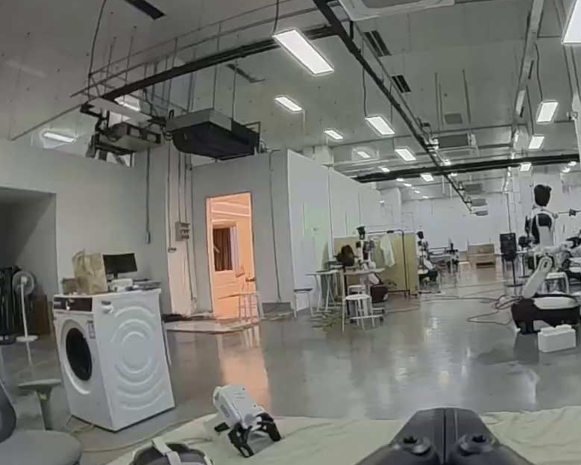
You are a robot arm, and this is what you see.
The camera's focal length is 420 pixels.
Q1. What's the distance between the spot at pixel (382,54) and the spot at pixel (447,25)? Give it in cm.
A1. They're about 156.5 cm apart.

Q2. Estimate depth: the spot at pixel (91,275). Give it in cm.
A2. It's 262.5 cm away.

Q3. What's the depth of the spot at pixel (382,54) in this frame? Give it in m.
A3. Around 7.822 m.

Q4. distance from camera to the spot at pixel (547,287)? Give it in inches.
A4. 153.9 in or so.

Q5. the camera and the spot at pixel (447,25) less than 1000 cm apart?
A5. Yes

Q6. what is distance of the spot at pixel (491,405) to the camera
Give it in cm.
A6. Depth: 220.3 cm.

